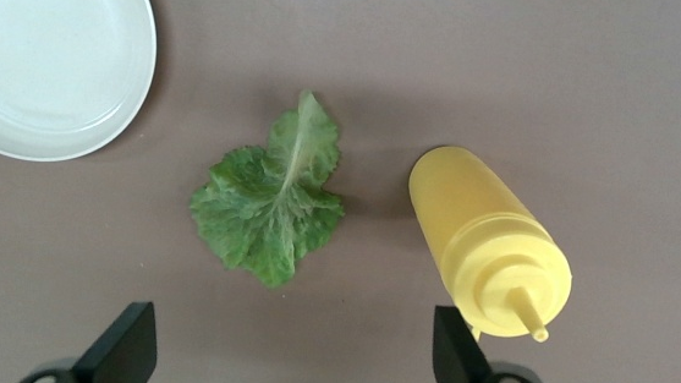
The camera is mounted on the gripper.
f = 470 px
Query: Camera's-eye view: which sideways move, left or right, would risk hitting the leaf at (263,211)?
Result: left
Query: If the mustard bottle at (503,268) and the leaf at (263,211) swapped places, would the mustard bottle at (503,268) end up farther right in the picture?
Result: no
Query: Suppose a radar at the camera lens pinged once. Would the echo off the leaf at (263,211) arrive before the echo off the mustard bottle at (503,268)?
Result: no
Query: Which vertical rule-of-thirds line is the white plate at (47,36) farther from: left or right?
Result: right
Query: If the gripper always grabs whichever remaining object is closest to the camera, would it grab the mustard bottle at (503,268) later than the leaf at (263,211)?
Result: no
